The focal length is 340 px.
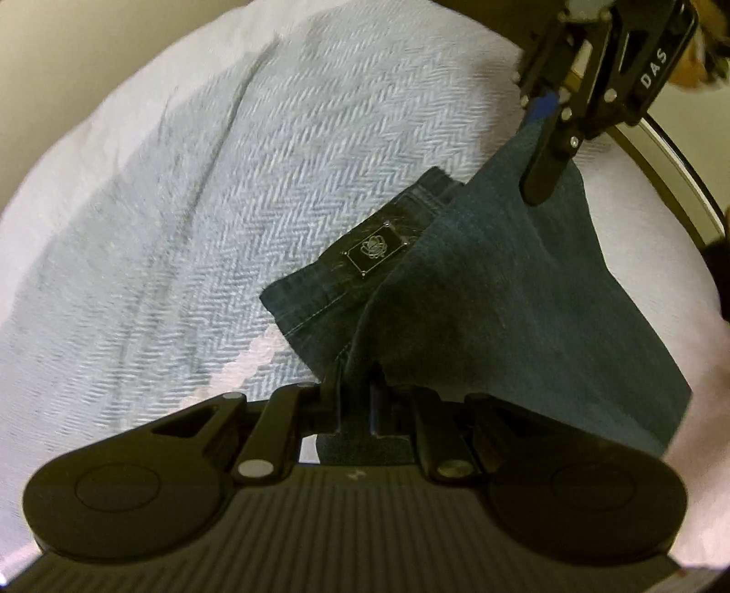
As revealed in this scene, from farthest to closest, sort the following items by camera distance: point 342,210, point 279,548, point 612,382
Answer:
point 342,210 → point 612,382 → point 279,548

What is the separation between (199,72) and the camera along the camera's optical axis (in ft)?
1.20

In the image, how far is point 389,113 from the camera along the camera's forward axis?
31.1 centimetres

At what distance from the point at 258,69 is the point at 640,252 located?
0.50m

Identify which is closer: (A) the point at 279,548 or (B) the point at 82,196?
(A) the point at 279,548

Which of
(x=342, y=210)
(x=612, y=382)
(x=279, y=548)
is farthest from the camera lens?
(x=342, y=210)

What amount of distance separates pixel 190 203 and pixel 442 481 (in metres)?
0.38

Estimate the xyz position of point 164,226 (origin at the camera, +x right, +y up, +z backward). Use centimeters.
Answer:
(-22.6, 8.3, -34.1)

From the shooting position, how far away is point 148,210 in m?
0.34

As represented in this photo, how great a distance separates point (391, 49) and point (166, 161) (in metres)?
0.30

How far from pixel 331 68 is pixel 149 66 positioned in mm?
347

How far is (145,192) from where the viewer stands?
0.35m

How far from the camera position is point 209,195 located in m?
0.34

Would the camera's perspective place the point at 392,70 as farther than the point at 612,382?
Yes

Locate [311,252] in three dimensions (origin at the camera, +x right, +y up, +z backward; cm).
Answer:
(-4.3, 4.1, -30.6)

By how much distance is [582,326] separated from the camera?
218 mm

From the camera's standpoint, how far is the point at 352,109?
317 mm

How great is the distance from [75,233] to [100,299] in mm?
129

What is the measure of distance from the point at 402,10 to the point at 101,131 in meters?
0.48

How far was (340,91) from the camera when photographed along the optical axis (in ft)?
1.06

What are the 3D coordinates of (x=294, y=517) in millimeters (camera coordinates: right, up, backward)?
(-12, -39, -50)

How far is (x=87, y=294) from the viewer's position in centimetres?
32.7

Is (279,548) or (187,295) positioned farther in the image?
(187,295)
